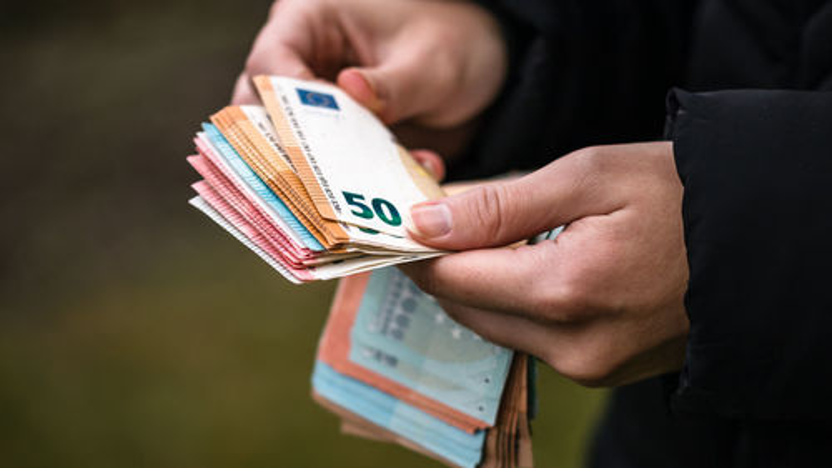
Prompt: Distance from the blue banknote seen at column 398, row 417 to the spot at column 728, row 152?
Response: 16.8 centimeters

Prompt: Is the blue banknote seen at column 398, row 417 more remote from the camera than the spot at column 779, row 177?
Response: Yes

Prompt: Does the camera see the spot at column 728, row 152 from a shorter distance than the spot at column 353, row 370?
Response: Yes

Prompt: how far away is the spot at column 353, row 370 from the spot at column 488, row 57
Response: 15.0 centimeters

